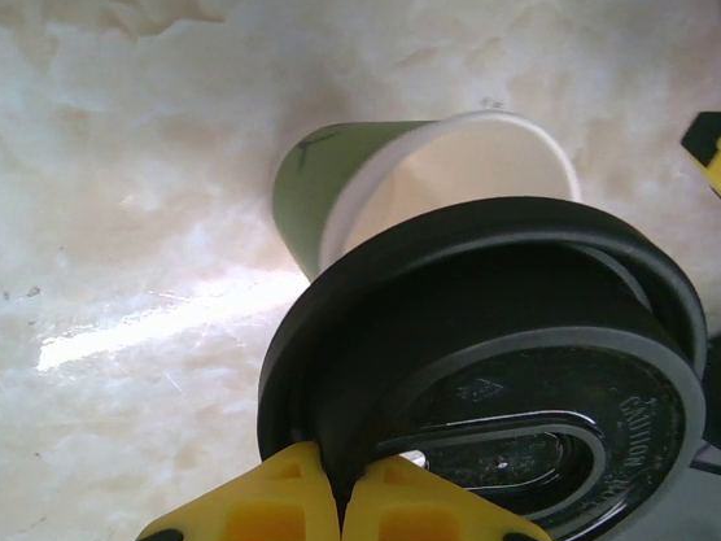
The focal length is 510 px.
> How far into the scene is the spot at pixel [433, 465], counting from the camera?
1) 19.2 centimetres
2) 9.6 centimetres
2)
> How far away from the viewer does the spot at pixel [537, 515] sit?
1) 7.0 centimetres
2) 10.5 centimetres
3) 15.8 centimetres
2)
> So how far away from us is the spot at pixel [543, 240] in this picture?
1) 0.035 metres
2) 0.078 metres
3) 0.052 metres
2)
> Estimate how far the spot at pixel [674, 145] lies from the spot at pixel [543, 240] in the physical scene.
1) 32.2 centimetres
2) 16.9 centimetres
1)
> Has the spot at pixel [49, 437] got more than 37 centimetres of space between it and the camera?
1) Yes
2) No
2)
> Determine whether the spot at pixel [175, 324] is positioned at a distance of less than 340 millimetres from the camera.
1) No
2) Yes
2)
